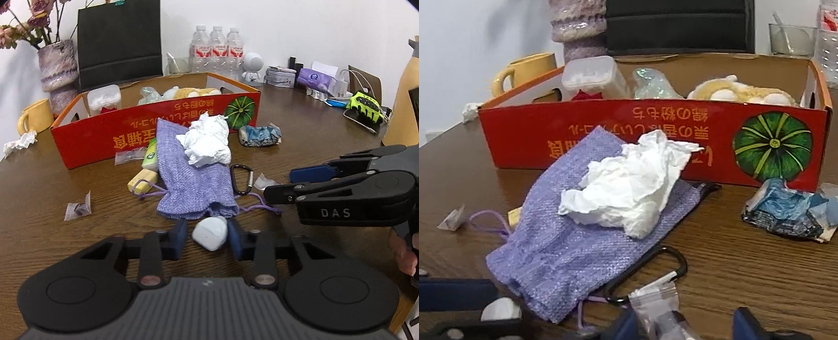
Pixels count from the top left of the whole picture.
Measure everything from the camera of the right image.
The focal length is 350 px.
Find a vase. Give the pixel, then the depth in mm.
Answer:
(578, 11), 640 mm

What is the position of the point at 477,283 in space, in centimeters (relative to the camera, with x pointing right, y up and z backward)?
(-8.8, -6.0, -18.0)

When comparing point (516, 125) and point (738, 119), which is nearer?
point (738, 119)

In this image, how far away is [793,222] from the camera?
0.677 ft

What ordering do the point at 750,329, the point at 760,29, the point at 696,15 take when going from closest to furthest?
the point at 750,329, the point at 696,15, the point at 760,29

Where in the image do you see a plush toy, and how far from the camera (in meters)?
(742, 92), 0.331 meters

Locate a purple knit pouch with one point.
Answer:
[590,234]

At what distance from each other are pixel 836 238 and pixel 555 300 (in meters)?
0.18

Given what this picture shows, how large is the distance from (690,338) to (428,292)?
137mm

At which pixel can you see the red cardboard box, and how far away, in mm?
(612, 126), 294 mm

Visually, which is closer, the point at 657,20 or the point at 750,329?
the point at 750,329

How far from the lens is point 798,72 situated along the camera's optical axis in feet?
1.35

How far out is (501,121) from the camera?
341mm

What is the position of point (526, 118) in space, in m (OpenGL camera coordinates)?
(-0.097, 0.051, -0.326)

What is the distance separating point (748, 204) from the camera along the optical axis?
0.24m

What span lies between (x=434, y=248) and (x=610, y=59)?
27.9cm

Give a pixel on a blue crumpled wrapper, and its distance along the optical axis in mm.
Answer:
(797, 210), 210 mm

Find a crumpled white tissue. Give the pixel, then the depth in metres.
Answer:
(628,189), 0.212 metres

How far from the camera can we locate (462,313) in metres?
0.19

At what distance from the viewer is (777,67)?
421 millimetres

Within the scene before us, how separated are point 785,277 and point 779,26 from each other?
0.53m

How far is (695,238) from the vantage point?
8.86 inches

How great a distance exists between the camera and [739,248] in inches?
8.25
